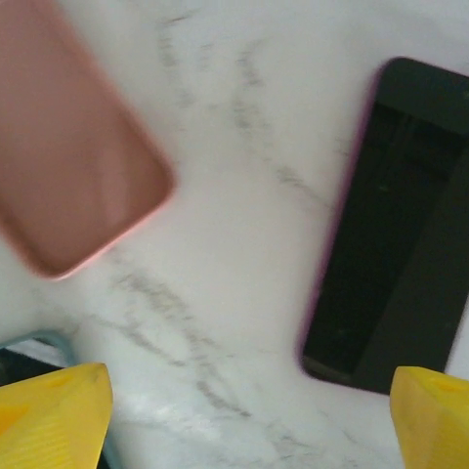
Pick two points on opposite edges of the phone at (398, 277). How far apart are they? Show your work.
True size ≈ 14.7 cm
Edges: (367, 390), (457, 74)
Size in pixels = √((457 − 367)² + (390 − 74)²) = 329 px
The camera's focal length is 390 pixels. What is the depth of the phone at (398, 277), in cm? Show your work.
Distance = focal length × true size / size in pixels = 390 × 14.7 / 329 = 17.4 cm
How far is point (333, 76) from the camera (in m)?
0.170
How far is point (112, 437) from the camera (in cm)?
17.5
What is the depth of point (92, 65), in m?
0.160
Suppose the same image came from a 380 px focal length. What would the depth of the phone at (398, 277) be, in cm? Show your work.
Distance = focal length × true size / size in pixels = 380 × 14.7 / 329 = 17.0 cm
